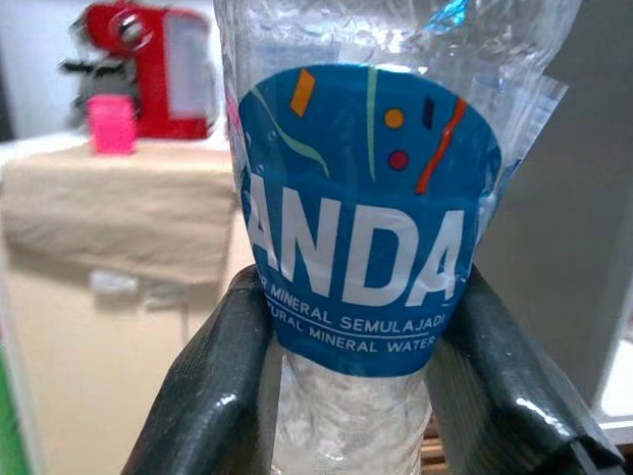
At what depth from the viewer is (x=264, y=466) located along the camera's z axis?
65mm

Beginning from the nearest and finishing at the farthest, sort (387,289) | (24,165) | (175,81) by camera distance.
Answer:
(387,289), (24,165), (175,81)

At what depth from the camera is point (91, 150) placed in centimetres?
71.9

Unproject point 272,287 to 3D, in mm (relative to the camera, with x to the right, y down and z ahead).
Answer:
(-7, 8, 67)

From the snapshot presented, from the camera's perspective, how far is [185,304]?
0.714 metres

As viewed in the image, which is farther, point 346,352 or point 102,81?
point 102,81

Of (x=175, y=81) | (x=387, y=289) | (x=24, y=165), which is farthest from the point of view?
(x=175, y=81)

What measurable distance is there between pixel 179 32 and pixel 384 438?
967 millimetres

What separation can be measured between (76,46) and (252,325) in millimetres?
1206

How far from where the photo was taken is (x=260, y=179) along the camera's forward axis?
62 mm

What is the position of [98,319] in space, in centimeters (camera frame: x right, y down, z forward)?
(-36.8, 13.9, 70.1)

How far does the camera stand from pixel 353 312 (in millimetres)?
62

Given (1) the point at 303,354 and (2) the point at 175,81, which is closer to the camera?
(1) the point at 303,354

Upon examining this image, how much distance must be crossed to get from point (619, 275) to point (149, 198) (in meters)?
0.583

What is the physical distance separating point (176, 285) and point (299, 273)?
675mm

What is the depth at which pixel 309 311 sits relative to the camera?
0.065 metres

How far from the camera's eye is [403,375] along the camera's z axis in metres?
0.071

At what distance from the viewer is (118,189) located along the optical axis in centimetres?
61.8

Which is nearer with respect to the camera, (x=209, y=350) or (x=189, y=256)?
(x=209, y=350)

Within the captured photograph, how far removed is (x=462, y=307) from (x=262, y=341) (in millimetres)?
33

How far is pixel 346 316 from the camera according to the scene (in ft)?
0.207

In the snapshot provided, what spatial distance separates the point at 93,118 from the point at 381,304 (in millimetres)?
734

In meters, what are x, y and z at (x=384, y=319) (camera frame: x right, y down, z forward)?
(0.010, 0.012, 0.062)
